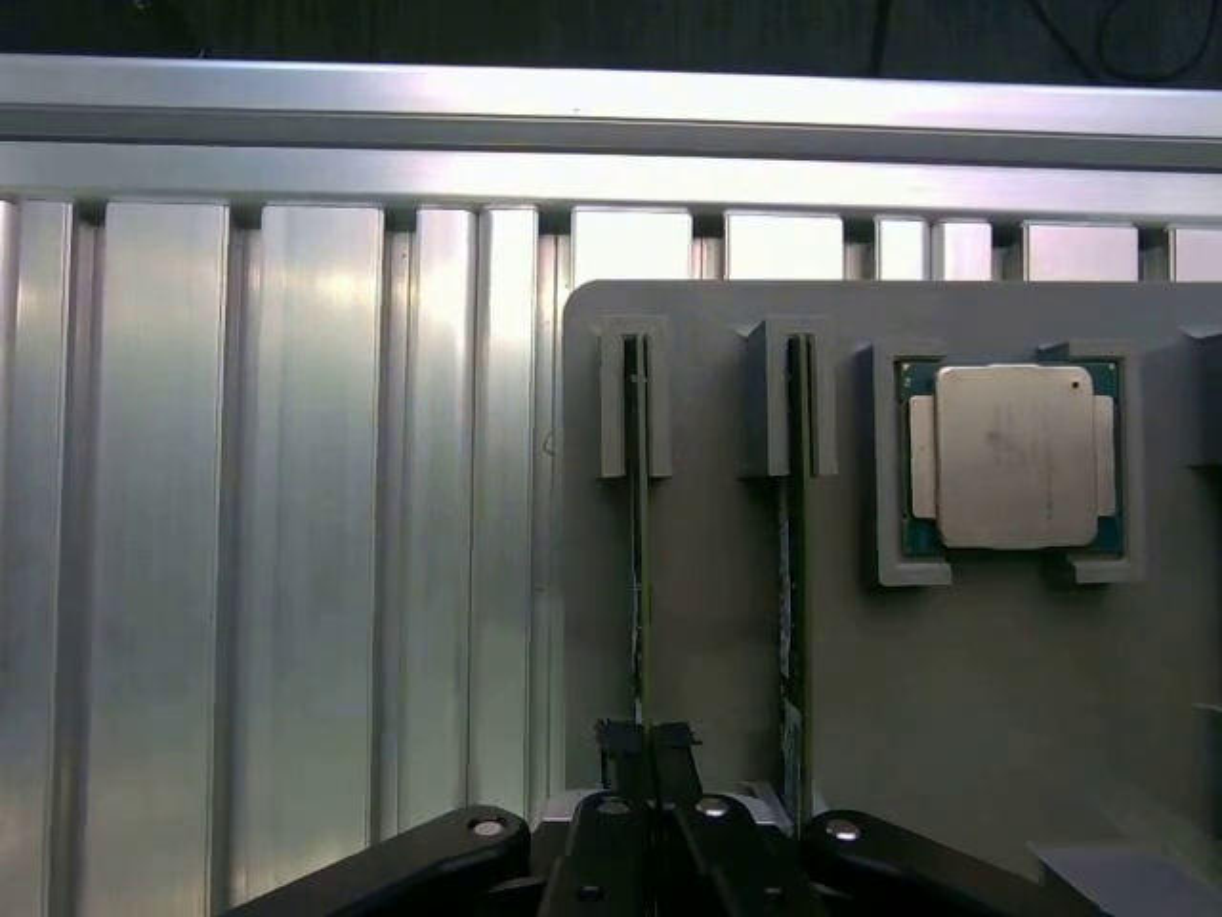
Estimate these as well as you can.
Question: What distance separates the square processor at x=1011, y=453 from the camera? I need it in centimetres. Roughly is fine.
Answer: Estimated at 17 cm.

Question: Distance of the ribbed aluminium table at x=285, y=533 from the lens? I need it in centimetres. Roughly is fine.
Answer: It's 19 cm away.

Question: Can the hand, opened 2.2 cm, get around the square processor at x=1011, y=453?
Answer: No

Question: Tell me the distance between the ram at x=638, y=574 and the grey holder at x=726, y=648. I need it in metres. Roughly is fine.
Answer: Somewhere around 0.03 m.

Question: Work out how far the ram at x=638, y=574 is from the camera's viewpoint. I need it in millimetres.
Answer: Roughly 173 mm from the viewpoint.

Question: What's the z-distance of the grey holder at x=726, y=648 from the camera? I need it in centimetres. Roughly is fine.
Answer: Its depth is about 18 cm.

